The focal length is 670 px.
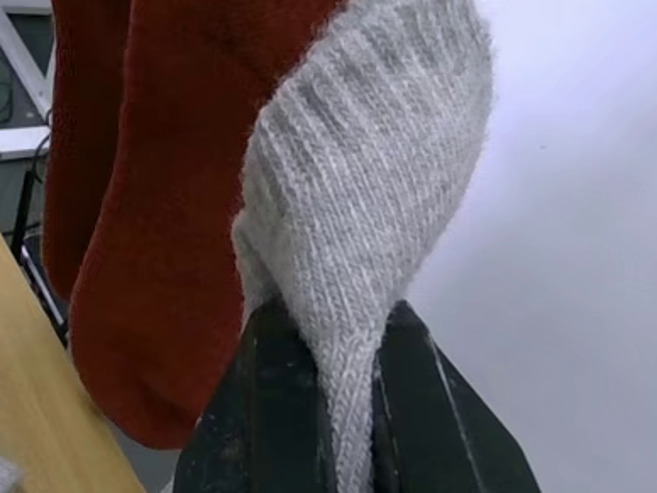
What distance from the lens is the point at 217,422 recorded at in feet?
0.213

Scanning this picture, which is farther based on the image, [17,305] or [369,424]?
[17,305]

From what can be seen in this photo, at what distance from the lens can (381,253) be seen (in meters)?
0.073

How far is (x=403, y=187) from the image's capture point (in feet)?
0.247

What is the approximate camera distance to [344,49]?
7.4 centimetres

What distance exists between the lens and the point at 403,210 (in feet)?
0.247

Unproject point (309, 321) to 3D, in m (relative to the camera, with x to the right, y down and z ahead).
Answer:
(-0.002, 0.008, 0.070)

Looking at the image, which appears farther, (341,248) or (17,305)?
(17,305)

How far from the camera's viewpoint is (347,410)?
0.220ft

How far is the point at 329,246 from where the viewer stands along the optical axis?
0.071m

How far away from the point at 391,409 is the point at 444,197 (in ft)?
0.090

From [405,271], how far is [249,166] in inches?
0.85

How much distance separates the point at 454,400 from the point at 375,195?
0.075 feet

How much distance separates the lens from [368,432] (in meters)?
0.067

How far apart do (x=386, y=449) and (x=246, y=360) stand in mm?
17

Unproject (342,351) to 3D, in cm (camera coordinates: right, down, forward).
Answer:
(0.1, 1.1, 6.9)
